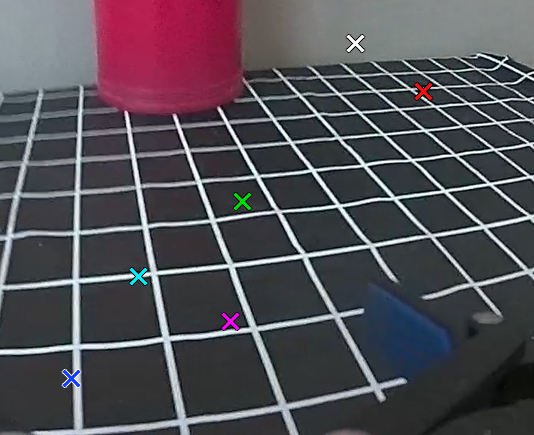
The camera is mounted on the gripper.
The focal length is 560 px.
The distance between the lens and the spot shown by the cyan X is 10.8 inches.
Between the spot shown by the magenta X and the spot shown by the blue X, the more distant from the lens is the spot shown by the magenta X.
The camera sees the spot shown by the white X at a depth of 23.8 inches.
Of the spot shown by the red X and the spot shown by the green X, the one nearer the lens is the spot shown by the green X.
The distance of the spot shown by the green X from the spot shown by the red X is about 10.6 inches.
